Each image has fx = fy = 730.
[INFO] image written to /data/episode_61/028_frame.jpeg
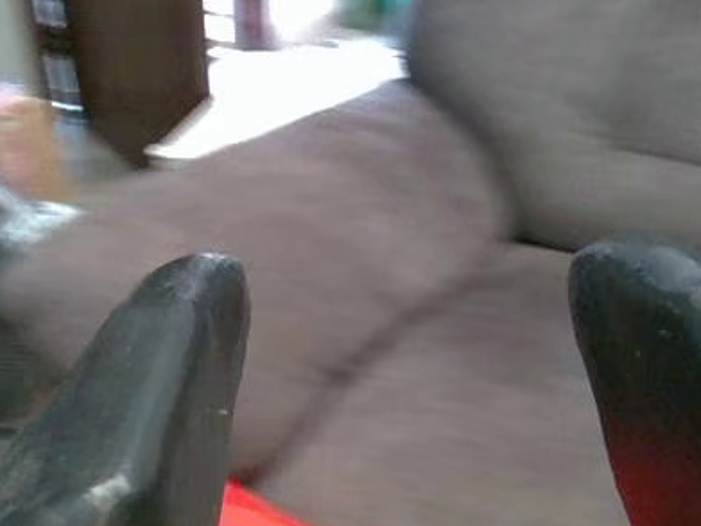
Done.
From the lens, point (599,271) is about 3.6 inches away.
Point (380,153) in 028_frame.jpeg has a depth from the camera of 31.8 inches.
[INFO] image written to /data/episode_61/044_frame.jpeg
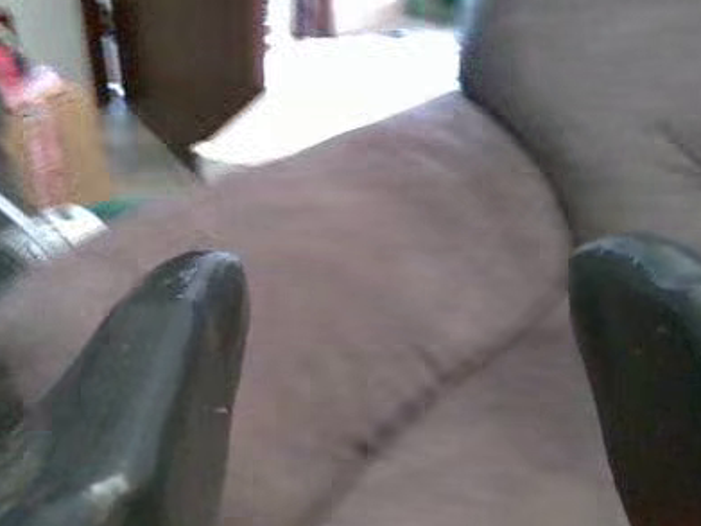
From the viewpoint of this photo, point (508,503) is 20.2 inches away.
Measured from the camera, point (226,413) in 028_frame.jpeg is 3.2 inches away.
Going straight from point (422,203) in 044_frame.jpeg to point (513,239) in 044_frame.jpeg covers 4.5 inches.
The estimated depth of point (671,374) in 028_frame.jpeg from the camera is 2.9 inches.
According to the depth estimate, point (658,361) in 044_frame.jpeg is 3.0 inches from the camera.
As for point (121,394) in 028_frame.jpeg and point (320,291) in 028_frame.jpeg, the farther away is point (320,291) in 028_frame.jpeg.
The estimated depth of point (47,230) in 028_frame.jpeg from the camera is 24.3 inches.
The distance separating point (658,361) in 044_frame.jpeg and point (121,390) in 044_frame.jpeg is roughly 2.1 inches.
